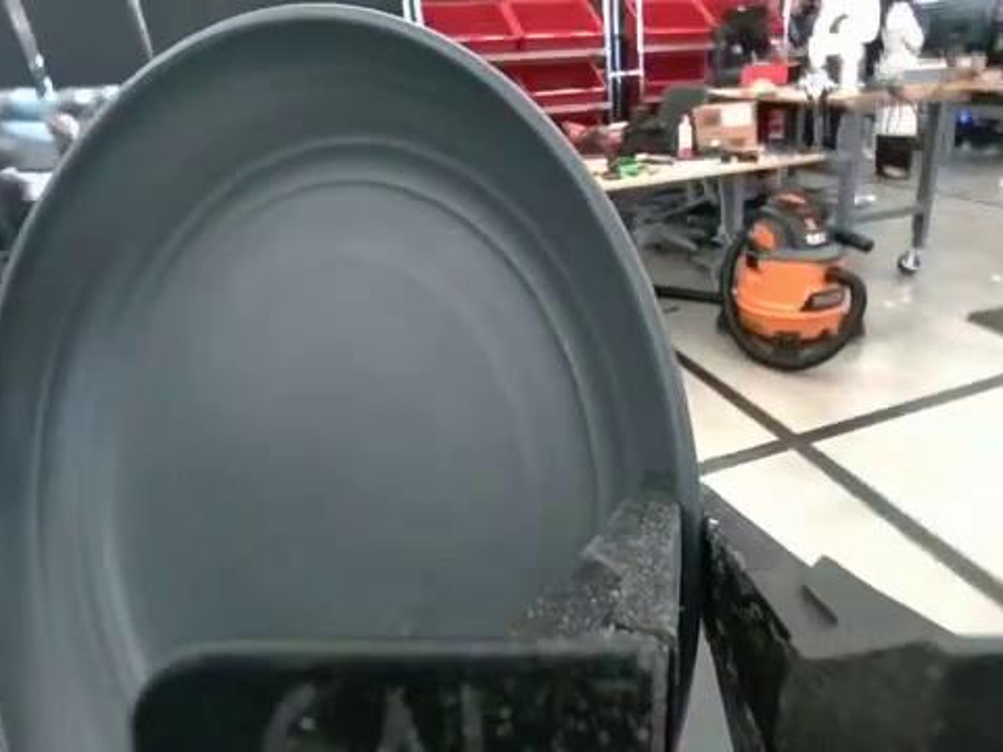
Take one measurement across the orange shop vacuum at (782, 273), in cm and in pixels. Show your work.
Real span ≈ 67.5 cm
Endpoints: (736, 341), (827, 208)
Apparent span = √((827 − 736)² + (341 − 208)²) = 161 px
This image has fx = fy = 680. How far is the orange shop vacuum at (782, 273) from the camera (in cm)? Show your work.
Depth = focal length × real span / apparent span = 680 × 67.5 / 161 = 285.1 cm
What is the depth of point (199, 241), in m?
0.161
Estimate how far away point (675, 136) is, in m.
3.315
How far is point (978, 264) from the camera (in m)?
3.689
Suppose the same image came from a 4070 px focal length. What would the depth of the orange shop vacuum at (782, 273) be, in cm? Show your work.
Depth = focal length × real span / apparent span = 4070 × 67.5 / 161 = 1706.4 cm
